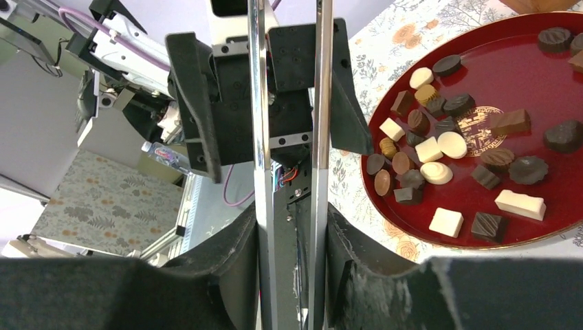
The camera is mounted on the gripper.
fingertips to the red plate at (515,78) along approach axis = 0.226 metres.
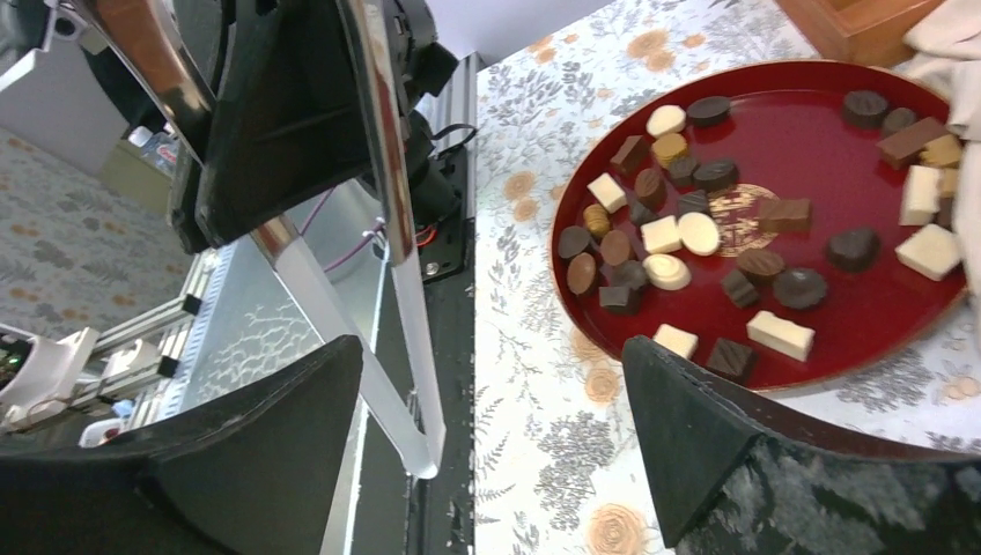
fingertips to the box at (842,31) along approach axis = 0.313 metres.
